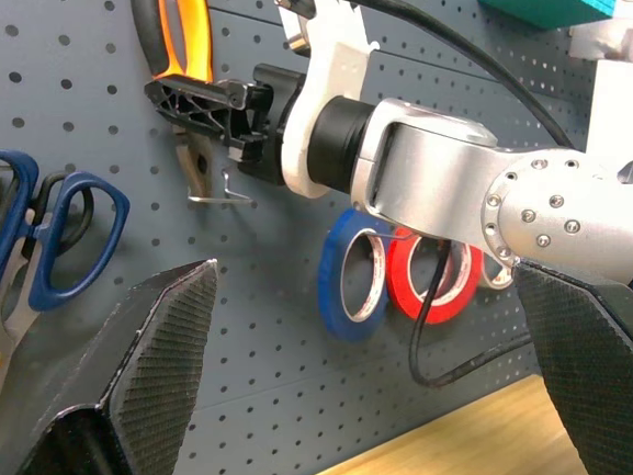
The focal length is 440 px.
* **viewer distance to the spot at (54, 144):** 10 inches
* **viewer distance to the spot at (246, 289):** 14 inches
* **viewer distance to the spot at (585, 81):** 24 inches
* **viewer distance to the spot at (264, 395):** 15 inches
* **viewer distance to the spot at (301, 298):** 15 inches
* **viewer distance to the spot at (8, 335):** 9 inches
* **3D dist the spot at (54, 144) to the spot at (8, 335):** 4 inches
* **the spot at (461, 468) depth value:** 16 inches
